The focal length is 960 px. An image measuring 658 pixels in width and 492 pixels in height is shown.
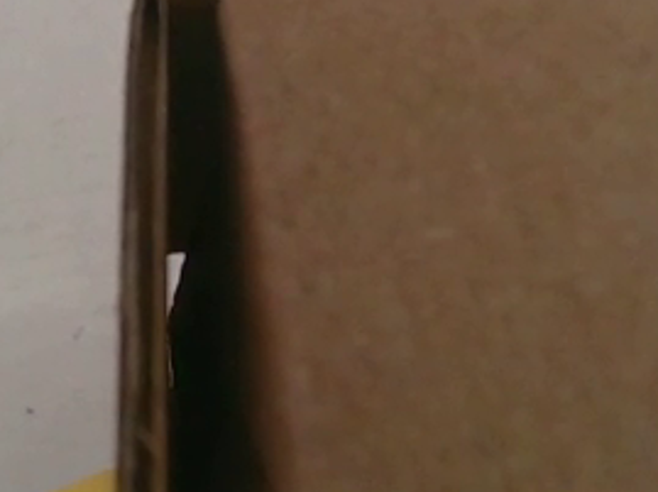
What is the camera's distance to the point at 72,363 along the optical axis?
203 millimetres

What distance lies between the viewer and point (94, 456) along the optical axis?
202mm

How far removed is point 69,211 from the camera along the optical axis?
208 millimetres

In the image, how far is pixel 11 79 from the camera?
20.7 cm

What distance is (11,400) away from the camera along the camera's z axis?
0.646 feet

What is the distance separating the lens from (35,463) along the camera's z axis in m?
0.197

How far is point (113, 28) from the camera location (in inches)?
8.58
